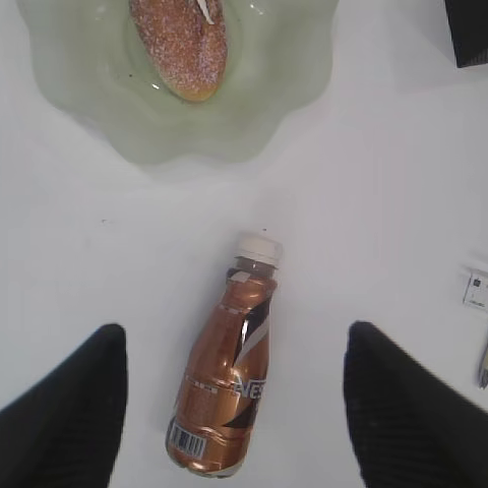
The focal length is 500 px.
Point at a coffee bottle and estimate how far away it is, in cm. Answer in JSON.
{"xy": [228, 381], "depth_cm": 33.4}
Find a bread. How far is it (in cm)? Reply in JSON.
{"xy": [180, 42], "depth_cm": 33.7}
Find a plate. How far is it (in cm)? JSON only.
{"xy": [95, 92], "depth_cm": 36.5}
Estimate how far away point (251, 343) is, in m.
0.342
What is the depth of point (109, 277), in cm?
38.7
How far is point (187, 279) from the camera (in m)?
0.391
